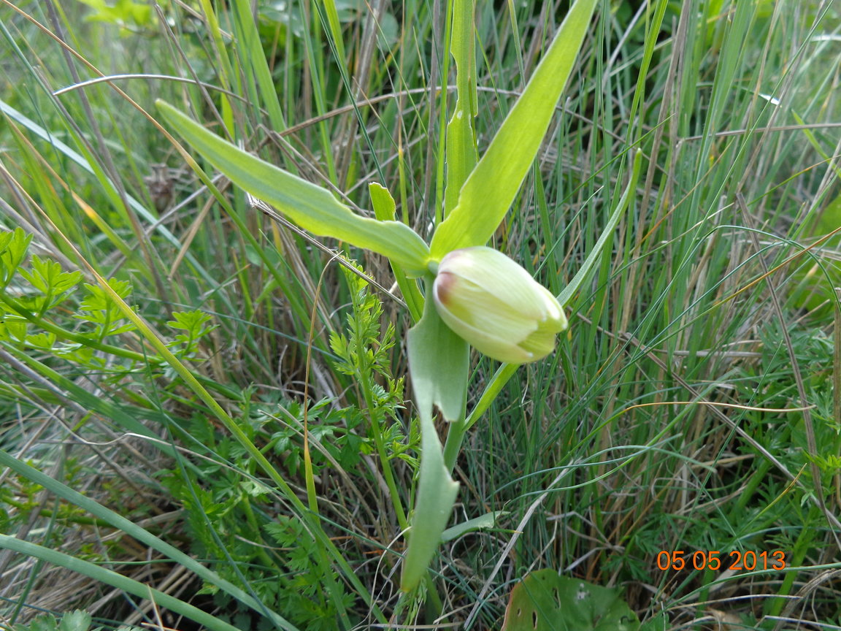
Please verify whether the lens is less than 10 centimeters from the narrow lance-shaped leaf at x=451, y=399. (yes/no) no
How far is the pale green flower bud at x=496, y=304 from me, looking through this camera, in centimetres? approximately 24.7 centimeters
Estimate, in the real 3D scene, the distance from the narrow lance-shaped leaf at x=451, y=399 to the surface at x=563, y=483. [centimetres] approximately 12.1 centimeters
Which is the closer of the two, the surface at x=720, y=542 or the curved leaf at x=303, y=197? the curved leaf at x=303, y=197
Which is at a greater distance from the camera, the surface at x=471, y=258 or the surface at x=563, y=483? the surface at x=563, y=483
Work out how far the surface at x=494, y=161 is from the camera's viewpoint. [centimetres] approximately 25.4 centimeters
Estimate the real-world distance between the pale green flower bud at x=496, y=304 and the surface at x=471, y=258. [centimetres] approximately 1.7 centimeters
